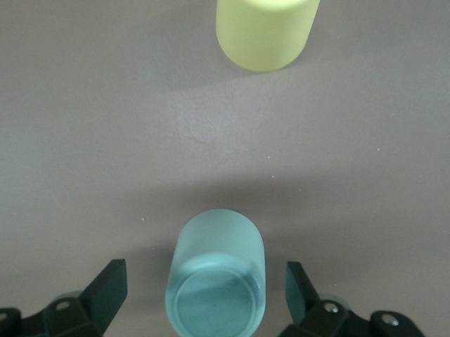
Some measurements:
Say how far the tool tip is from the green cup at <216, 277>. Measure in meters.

0.021 m

